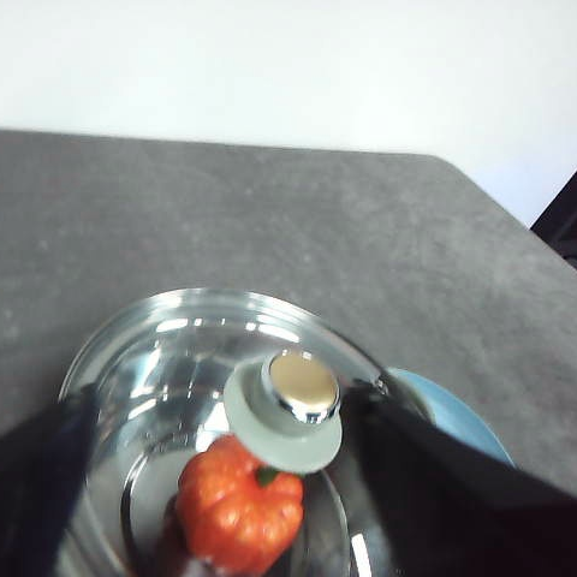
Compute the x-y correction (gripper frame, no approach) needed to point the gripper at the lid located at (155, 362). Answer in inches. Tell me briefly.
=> Shift 1.8 inches left and 4.2 inches down.
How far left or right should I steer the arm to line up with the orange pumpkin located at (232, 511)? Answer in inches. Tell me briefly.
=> Maybe 0.2 inches right.
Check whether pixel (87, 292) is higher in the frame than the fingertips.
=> Yes.
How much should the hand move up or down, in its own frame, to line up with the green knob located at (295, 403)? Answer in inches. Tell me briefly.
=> Move 3.0 inches down.
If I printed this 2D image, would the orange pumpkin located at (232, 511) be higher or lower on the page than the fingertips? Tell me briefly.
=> The orange pumpkin located at (232, 511) is lower in the 2D image.
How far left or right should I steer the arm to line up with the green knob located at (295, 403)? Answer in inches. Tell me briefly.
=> Maybe 1.4 inches right.
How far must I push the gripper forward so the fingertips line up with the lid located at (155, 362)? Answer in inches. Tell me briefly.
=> About 8.5 inches, forward only.
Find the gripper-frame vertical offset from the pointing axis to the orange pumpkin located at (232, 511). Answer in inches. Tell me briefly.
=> Shift 6.1 inches down.
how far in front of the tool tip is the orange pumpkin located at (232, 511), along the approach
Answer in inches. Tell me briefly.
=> The orange pumpkin located at (232, 511): 5.2 inches.
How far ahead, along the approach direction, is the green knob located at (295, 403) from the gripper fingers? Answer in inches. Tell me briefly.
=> Roughly 4.6 inches ahead of the tips.
